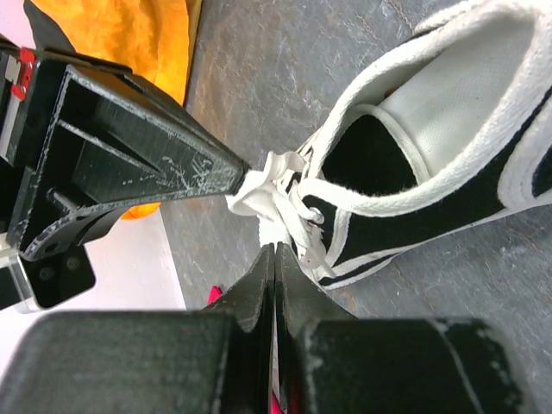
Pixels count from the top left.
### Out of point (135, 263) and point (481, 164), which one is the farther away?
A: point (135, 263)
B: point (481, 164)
A

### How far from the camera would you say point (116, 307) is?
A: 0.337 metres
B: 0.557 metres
B

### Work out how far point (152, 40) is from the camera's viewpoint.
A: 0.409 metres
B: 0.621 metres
A

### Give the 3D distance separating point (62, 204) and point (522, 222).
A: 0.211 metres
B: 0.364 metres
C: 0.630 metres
A

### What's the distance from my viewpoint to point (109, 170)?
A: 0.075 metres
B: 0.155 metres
B

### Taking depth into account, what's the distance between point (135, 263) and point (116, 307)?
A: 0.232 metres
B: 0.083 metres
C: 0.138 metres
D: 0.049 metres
B

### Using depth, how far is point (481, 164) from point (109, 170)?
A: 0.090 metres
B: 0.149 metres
B

